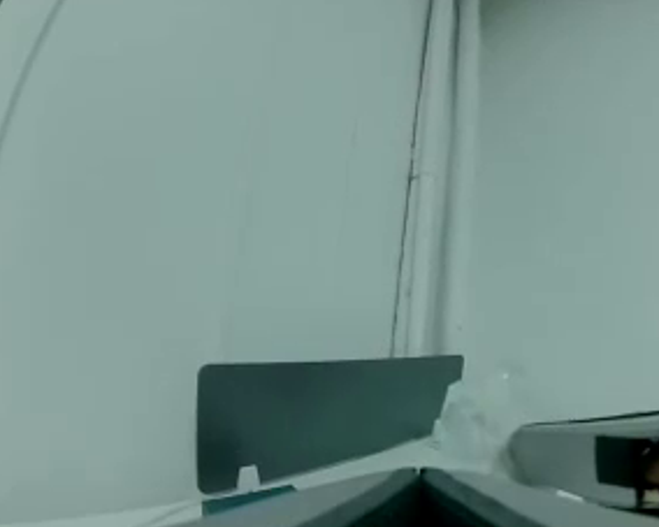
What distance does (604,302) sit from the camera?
33.63 inches

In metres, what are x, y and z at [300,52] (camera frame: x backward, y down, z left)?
(-0.864, -0.543, 0.093)

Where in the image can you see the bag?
(476, 409)

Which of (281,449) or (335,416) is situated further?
(335,416)

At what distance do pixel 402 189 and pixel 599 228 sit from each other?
65.8 centimetres

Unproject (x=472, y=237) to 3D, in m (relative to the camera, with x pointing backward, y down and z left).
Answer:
(-1.224, -0.103, -0.522)

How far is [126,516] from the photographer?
0.489 metres

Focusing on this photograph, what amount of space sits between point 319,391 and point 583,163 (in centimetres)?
110.3

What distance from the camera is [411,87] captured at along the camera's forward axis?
3.726 feet

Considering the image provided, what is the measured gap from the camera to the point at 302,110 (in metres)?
0.869

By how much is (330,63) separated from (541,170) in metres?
0.790

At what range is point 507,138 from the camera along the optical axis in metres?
1.200

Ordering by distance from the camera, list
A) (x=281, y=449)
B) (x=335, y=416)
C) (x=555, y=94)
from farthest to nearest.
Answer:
(x=555, y=94) > (x=335, y=416) > (x=281, y=449)

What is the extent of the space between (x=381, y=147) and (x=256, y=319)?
62.2cm

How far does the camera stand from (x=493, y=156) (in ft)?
4.031

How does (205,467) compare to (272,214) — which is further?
(272,214)

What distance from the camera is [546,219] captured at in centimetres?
103.8

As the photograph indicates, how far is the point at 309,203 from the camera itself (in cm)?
87.7
